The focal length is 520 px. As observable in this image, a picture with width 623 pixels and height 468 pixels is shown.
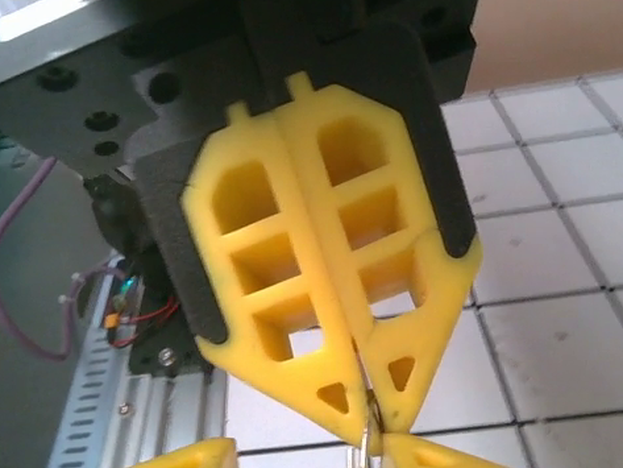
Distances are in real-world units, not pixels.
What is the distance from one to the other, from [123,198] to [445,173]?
30.8 centimetres

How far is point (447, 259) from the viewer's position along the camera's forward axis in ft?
0.284

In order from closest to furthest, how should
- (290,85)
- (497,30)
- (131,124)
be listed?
(290,85) < (131,124) < (497,30)

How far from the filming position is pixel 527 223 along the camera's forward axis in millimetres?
469

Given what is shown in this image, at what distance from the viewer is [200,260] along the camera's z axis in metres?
0.087

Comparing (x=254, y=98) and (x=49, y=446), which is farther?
(x=49, y=446)

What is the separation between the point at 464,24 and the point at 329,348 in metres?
0.086

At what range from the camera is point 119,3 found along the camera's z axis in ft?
0.296

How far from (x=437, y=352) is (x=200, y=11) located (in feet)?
0.232

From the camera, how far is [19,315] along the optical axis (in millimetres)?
471

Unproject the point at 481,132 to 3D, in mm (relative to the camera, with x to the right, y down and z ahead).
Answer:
(183, -108, 575)

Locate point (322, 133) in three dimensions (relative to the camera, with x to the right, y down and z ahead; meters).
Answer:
(0.002, -0.016, 0.087)

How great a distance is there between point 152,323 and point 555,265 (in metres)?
0.336

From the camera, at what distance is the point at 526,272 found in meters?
0.428

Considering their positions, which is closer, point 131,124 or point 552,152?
point 131,124

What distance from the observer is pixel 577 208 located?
0.472 meters

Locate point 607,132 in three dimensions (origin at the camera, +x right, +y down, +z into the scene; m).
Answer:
(0.303, -0.103, 0.548)

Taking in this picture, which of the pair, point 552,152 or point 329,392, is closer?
point 329,392

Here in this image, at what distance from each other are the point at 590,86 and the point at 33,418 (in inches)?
25.91

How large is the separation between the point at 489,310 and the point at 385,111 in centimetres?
35.3

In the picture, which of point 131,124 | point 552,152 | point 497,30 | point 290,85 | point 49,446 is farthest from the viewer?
point 497,30

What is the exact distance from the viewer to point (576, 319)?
38.9 centimetres

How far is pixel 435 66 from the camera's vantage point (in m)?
0.131
